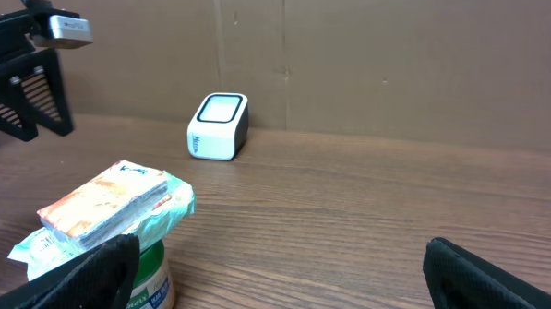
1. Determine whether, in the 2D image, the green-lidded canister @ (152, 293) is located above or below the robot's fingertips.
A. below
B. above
A
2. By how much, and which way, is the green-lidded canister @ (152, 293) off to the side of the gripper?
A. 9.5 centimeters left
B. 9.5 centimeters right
A
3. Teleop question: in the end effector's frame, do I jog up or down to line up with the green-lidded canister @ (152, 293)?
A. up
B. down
B
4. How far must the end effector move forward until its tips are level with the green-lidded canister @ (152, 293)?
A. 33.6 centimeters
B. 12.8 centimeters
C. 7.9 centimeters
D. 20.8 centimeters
C
